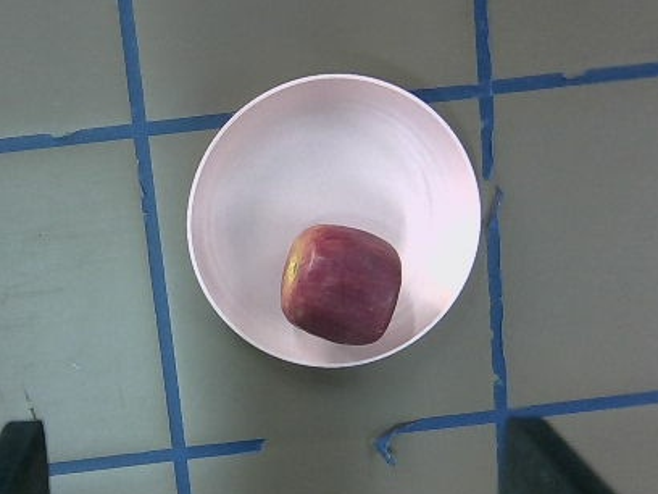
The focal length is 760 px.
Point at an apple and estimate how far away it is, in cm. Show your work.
Position in the image: (342, 272)
Edges: (286, 265), (396, 302)
Size in the image = sqrt((396 - 286)^2 + (302 - 265)^2) = 116 px
Real size ≈ 7.2 cm
Distance = focal length * real size / size in the image = 760 * 7.2 / 116 = 47.2 cm
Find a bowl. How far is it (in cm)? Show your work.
Position in the image: (350, 150)
Edges: (187, 221), (479, 221)
Size in the image = 479 - 187 = 292 px
Real size ≈ 19.4 cm
Distance = focal length * real size / size in the image = 760 * 19.4 / 292 = 50.5 cm
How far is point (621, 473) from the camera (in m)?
0.562
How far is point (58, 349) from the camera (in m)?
0.536
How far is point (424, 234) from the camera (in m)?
0.522
